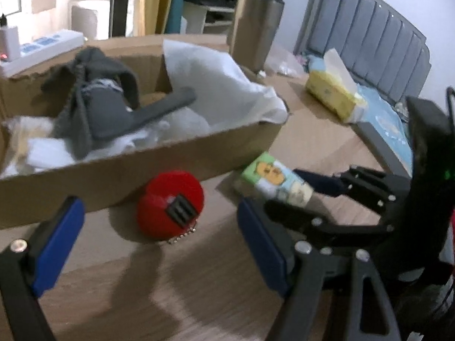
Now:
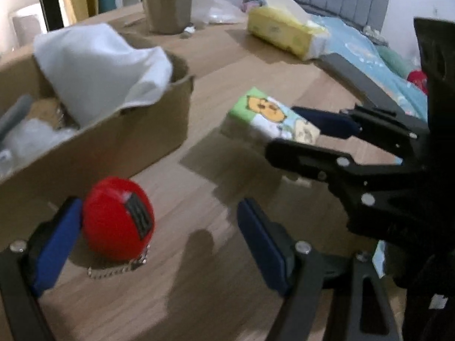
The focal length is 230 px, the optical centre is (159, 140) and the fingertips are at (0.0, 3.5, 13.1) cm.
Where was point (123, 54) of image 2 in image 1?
[245, 83]
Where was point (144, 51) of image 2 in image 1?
[259, 86]
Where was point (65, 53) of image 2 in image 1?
[196, 64]
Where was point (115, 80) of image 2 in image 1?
[235, 100]
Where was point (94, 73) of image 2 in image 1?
[219, 89]
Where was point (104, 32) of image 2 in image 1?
[230, 61]
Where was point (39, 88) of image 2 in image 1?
[157, 82]
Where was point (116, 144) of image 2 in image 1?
[243, 142]
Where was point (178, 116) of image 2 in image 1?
[271, 140]
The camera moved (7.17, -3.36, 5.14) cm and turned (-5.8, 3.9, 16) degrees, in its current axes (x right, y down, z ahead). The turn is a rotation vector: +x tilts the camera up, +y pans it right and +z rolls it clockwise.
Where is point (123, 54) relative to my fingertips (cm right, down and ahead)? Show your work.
Same point in image 1: (245, 83)
Lens distortion: too large to triangulate
Depth by eye: about 14.6 cm
Right of the camera: about -2.4 cm
Down from the camera: about -5.8 cm
Offset = (right, down, depth) - fingertips = (-2.4, -5.8, 14.6) - (0.0, 3.5, 13.1) = (-2.4, -9.3, 1.5) cm
If I closed now, would that point be between the fingertips? no
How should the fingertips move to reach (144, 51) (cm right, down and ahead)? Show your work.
Same point in image 1: (259, 86)
Lens distortion: too large to triangulate
Depth by eye: about 14.6 cm
Right of the camera: about -1.0 cm
Down from the camera: about -6.0 cm
Offset = (right, down, depth) - fingertips = (-1.0, -6.0, 14.6) - (0.0, 3.5, 13.1) = (-1.0, -9.5, 1.5) cm
If I closed now, would that point be between the fingertips? no
